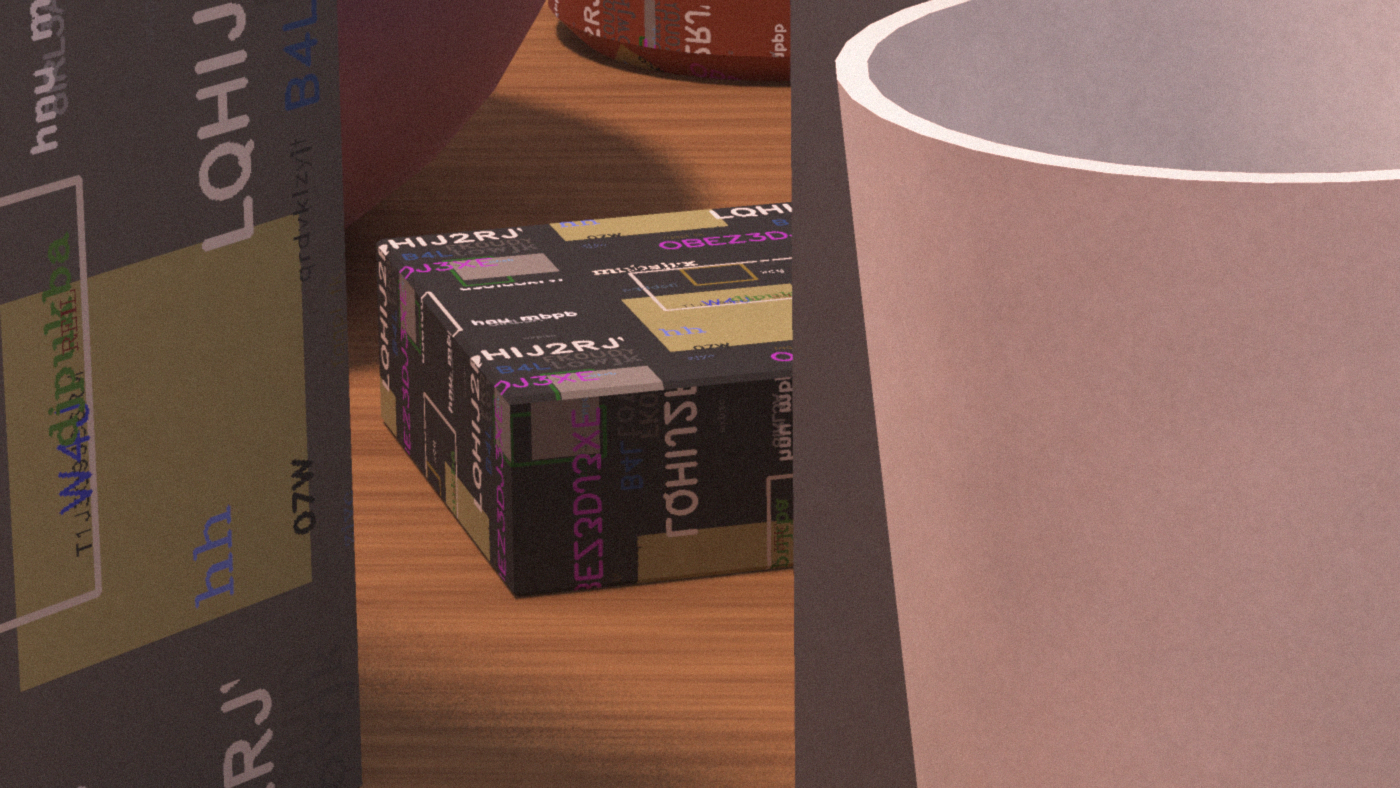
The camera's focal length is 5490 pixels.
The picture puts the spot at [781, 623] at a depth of 27.8 in.
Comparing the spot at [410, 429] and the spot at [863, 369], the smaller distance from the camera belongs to the spot at [863, 369].
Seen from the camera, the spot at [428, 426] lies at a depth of 29.7 in.
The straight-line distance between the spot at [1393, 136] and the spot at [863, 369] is 2.8 in.
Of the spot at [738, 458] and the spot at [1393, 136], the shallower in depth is the spot at [1393, 136].
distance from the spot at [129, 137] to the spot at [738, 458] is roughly 5.5 in
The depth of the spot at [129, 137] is 23.7 in.
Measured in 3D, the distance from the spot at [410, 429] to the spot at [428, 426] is 0.5 in.
